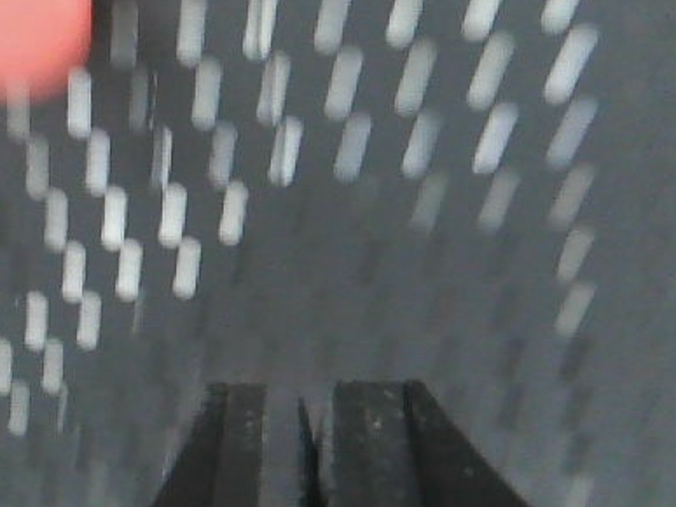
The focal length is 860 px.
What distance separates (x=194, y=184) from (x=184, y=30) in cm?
3.7

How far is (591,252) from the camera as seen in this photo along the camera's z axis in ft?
0.642

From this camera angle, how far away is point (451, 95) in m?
0.182

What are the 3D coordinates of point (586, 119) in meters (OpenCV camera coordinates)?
(0.051, -0.028, 0.181)

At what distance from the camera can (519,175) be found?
7.44 inches

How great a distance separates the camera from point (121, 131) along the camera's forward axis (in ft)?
0.658

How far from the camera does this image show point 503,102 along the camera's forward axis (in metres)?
0.181

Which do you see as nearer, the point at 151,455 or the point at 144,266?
the point at 144,266

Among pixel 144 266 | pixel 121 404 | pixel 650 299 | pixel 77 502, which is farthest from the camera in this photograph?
pixel 77 502

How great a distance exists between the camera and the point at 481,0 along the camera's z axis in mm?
172

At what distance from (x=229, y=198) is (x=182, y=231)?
0.016m

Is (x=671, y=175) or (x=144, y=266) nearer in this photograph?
(x=671, y=175)

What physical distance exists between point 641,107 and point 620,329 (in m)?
0.054

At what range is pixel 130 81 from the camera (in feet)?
0.634

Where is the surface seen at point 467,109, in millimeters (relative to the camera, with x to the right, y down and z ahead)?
(27, -30, 183)

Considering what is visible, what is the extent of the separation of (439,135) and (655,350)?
73 mm

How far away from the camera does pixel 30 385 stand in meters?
0.249

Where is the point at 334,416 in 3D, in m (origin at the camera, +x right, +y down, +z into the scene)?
(0.000, 0.019, 0.101)

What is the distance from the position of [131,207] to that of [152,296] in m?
0.026

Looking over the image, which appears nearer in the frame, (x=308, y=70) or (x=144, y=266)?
(x=308, y=70)

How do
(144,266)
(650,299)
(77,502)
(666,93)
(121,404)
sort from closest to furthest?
(666,93), (650,299), (144,266), (121,404), (77,502)

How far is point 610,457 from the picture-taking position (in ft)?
0.741
